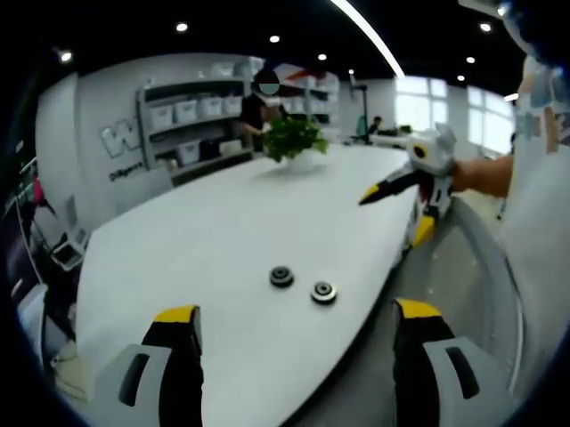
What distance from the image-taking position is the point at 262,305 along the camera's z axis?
295 millimetres

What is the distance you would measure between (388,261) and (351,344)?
7.92 inches

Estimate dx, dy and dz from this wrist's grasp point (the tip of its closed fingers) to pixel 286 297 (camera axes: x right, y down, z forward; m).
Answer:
(-0.012, 0.079, 0.192)

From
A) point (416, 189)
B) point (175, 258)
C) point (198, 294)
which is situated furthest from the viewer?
point (416, 189)

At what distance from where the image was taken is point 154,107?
168.2 cm

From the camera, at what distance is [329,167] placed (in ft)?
3.36

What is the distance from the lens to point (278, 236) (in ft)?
1.57

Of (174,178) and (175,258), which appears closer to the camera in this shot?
(175,258)

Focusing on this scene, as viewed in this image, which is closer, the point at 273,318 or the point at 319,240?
the point at 273,318

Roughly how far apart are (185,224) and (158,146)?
7.341 feet

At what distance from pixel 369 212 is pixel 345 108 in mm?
5042

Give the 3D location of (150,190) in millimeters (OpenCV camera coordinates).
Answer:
(-951, -184, 1016)

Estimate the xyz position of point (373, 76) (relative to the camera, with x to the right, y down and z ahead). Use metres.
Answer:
(2.209, -3.796, 3.680)

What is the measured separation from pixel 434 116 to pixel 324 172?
4.58 meters

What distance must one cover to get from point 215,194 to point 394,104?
16.525 feet

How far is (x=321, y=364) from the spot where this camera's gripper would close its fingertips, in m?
0.16

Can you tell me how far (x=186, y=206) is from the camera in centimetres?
72.5

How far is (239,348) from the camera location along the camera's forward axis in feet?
0.73

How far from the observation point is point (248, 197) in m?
0.73

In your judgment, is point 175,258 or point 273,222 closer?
point 175,258

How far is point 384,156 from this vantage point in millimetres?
1285

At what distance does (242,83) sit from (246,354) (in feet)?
9.39

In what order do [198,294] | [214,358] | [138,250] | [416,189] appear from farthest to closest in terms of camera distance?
1. [416,189]
2. [138,250]
3. [198,294]
4. [214,358]

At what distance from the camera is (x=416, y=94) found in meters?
3.19

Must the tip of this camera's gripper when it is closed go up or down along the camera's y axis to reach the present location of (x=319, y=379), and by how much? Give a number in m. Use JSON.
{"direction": "down", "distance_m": 0.150}

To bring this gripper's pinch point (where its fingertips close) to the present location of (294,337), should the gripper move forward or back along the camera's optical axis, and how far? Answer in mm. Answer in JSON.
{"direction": "forward", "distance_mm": 123}

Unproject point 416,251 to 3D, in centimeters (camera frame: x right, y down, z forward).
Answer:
(24.1, 6.4, 30.4)
